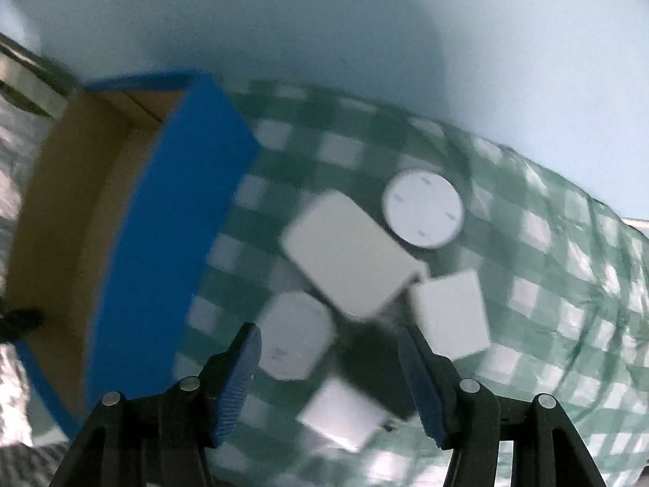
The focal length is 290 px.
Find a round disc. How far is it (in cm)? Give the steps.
Pixel: (423, 209)
Endpoints: (392, 178), (453, 239)
Span in the image = √((453 - 392)² + (239 - 178)²) = 86 px
Actual span ≈ 6.0 cm
Distance from the camera = focal length · actual span / span in the image = 290 · 6.0 / 86 = 20.2 cm
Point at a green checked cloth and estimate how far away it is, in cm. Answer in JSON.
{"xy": [547, 329], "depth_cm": 18.8}
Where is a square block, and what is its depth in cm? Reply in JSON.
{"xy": [453, 313], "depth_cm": 17.7}
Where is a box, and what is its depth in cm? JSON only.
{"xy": [166, 219], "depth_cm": 16.1}
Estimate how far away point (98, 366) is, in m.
0.125
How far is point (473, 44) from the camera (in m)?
0.123
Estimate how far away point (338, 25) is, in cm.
14.9
